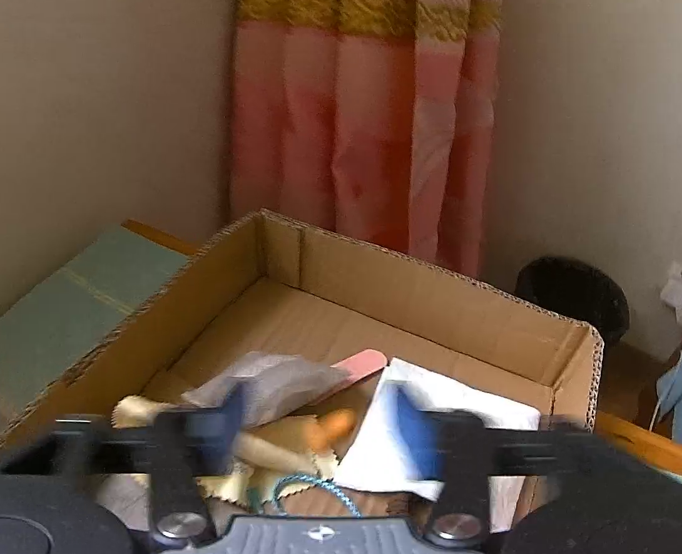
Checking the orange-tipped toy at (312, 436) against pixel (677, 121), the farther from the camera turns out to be pixel (677, 121).
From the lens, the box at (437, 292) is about 30.0cm away.
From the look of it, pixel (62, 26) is 30.7cm from the camera.
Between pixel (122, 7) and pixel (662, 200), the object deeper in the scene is pixel (662, 200).
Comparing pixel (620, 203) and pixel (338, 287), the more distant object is pixel (620, 203).
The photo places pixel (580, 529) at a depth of 5.1cm.
